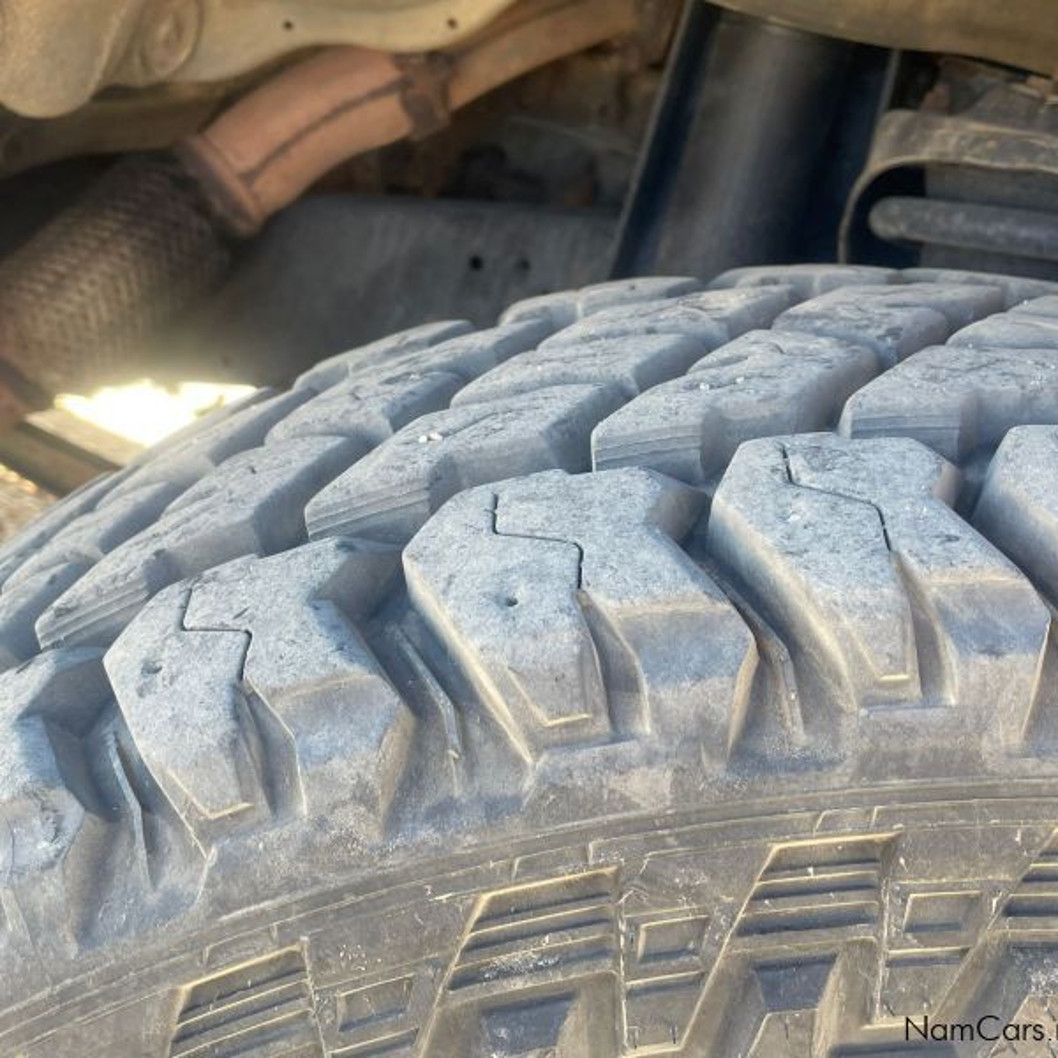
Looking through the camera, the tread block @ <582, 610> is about 0.367 m away.
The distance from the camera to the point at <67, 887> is 0.373 m.
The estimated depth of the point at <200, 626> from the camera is 0.385 m.
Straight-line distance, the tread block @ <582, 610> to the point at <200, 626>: 0.063 m.
